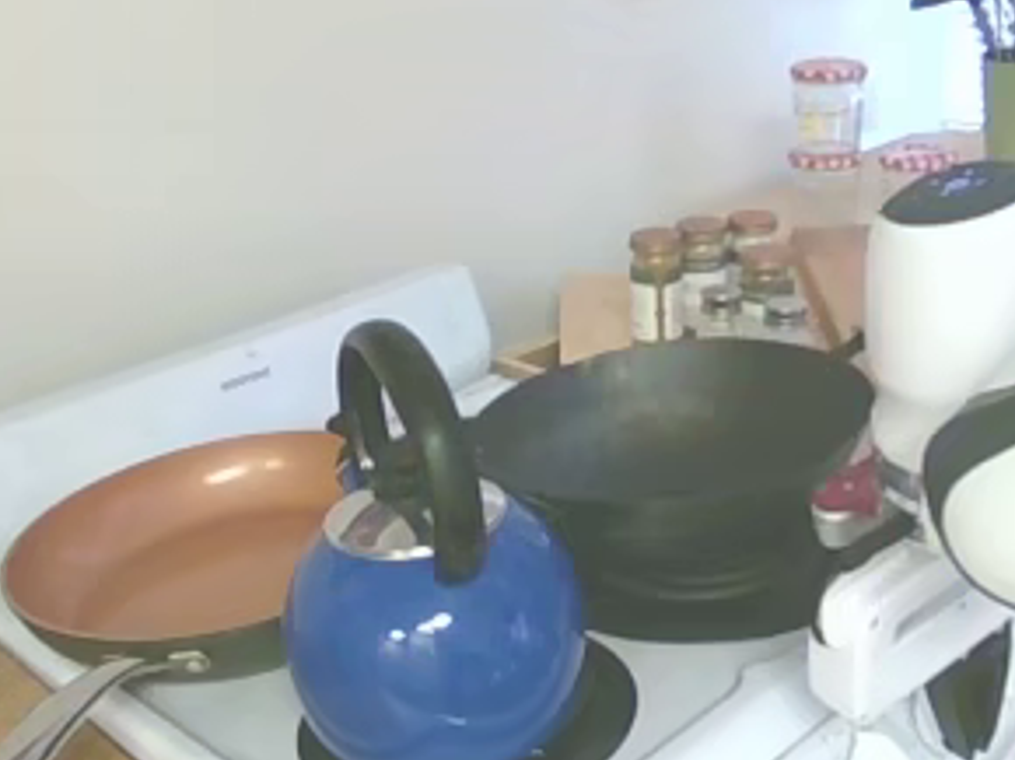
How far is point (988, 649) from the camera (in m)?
0.73
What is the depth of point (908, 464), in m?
0.64
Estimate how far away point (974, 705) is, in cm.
74.1
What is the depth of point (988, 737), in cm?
76.2
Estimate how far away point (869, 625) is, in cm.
64.4
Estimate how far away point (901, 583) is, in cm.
65.0
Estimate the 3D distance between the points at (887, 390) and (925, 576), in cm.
9.7
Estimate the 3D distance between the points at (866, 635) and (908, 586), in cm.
3.1
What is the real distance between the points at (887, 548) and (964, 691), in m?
0.13
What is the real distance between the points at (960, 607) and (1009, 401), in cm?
21.6
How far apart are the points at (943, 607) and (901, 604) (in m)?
0.04
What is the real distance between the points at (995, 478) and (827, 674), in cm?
19.9
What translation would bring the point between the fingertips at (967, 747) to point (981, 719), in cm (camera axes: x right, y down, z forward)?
0.0, -2.2, -2.5
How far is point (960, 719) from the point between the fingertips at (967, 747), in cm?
4.2
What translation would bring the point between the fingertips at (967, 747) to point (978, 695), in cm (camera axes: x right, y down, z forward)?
-0.5, -3.8, -3.6
